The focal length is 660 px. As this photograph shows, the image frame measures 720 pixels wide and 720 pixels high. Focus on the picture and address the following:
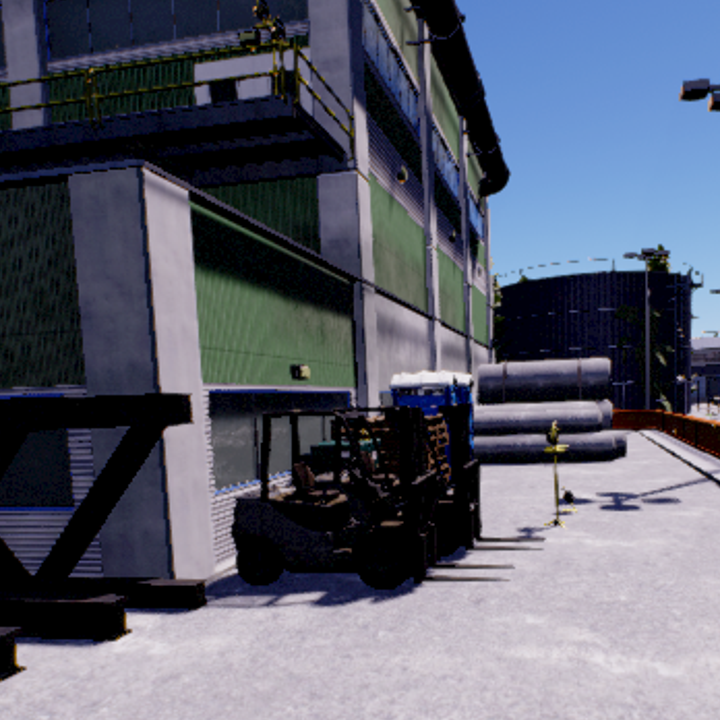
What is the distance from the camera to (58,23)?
19.2 meters

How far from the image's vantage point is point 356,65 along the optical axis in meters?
16.6

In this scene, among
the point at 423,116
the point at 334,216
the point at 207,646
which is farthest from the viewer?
the point at 423,116

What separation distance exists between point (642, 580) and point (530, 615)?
190 cm

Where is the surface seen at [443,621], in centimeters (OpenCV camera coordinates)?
(87, 272, 648)

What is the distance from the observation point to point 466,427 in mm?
10011

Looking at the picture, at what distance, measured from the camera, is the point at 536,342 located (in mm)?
57108

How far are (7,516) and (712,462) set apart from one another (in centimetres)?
1732

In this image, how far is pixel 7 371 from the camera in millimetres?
9146

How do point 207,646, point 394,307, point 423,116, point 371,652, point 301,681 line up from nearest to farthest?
point 301,681, point 371,652, point 207,646, point 394,307, point 423,116

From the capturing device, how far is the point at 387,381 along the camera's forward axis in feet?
59.8

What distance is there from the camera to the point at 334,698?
193 inches

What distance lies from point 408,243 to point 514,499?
999cm

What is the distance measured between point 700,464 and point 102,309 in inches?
631

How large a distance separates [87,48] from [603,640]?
18.8 m

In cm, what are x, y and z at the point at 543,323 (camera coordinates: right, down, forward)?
(1606, -294, 5676)

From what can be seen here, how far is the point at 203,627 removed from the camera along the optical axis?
689 centimetres

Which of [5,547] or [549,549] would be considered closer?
[5,547]

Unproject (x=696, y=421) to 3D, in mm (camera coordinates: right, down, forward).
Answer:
(11995, 2157, 22135)

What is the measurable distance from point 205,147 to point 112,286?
316 inches

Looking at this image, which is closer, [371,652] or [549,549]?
[371,652]

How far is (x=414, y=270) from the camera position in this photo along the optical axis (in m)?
22.0

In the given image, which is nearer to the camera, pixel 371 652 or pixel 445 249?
pixel 371 652
